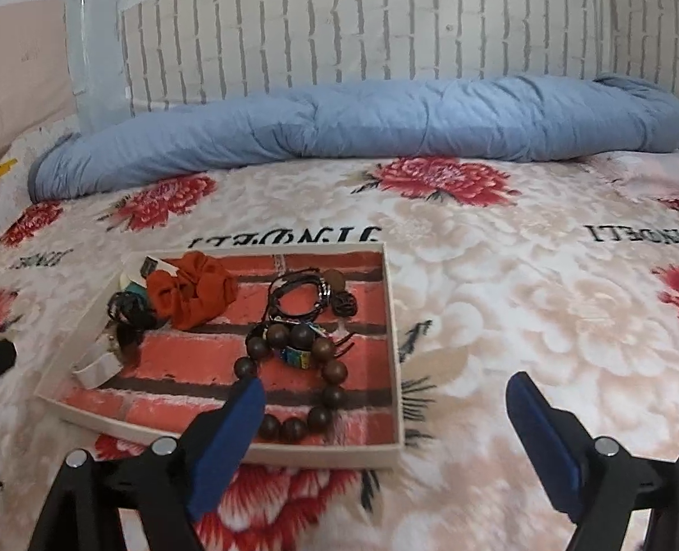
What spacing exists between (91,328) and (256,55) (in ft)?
3.389

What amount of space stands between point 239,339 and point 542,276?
32.3cm

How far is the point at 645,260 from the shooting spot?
1.124 feet

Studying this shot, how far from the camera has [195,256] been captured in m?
0.352

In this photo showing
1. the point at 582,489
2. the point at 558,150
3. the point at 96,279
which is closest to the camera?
the point at 582,489

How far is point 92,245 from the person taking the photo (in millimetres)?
526

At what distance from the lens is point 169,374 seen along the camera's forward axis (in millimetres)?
280

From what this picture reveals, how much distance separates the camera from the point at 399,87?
76.7cm

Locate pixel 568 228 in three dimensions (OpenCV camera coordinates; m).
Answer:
(0.335, -0.072, 0.426)

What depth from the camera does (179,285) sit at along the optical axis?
336 millimetres

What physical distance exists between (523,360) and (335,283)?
0.198m

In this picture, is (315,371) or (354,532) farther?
(315,371)

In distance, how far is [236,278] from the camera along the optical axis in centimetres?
39.2

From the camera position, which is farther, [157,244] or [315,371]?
[157,244]

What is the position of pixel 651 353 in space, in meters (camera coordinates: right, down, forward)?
(0.295, 0.076, 0.224)

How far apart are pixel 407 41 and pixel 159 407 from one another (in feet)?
3.789

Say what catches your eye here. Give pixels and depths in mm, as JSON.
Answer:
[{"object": "brick-pattern wall", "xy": [355, 19], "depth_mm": 889}, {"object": "small multicoloured charm", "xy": [296, 358], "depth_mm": 270}, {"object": "dark carved pendant", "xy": [347, 303], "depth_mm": 323}, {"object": "cream bedspread", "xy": [551, 305], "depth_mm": 300}]

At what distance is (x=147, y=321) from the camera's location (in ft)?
1.052
